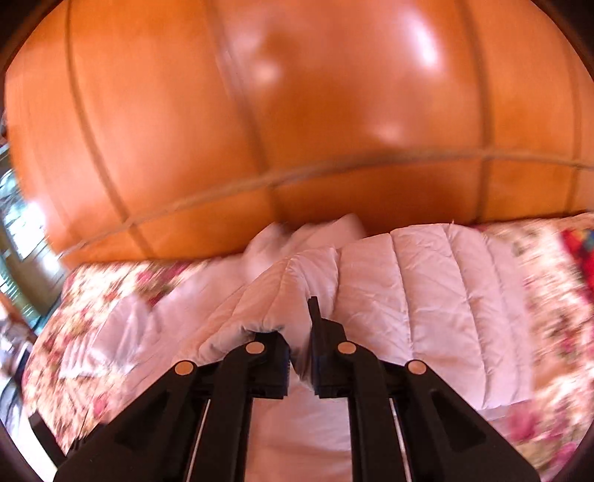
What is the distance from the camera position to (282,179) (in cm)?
34.9

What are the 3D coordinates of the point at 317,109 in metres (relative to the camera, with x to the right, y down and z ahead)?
(0.028, -0.192, 0.275)

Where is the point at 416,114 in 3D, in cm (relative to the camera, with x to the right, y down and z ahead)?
(17.1, -19.1, 25.4)

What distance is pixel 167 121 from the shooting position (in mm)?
297

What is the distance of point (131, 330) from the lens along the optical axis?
28.4 cm

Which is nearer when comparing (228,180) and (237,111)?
(237,111)

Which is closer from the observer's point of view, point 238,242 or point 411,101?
point 411,101

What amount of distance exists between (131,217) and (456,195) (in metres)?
0.68

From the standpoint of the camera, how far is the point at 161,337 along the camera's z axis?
0.907 ft

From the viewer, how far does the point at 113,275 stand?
48.4 cm

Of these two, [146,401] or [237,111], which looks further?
[237,111]

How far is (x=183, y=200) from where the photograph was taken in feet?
1.30

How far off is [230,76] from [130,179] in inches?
11.96

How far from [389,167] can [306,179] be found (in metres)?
0.13

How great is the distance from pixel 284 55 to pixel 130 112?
0.30m

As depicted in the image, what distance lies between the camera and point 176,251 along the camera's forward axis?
0.48m

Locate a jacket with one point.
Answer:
(445,296)

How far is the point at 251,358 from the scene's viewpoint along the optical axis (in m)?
0.07
